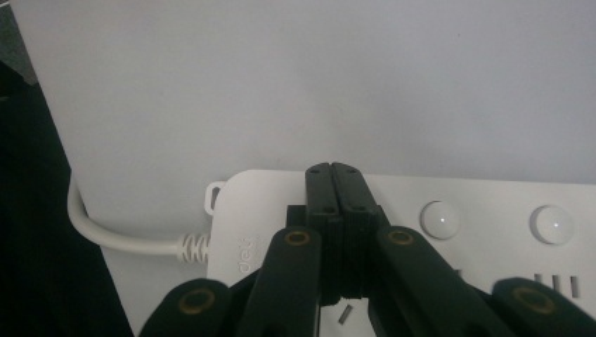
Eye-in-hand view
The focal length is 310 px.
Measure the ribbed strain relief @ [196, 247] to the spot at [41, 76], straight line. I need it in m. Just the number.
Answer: 0.134
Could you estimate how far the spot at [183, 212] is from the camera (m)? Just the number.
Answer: 0.150
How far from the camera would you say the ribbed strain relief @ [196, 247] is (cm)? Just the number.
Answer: 12.5
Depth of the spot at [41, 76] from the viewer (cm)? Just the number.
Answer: 16.5
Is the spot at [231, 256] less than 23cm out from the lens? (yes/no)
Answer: Yes
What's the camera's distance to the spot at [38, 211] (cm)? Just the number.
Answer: 19.0
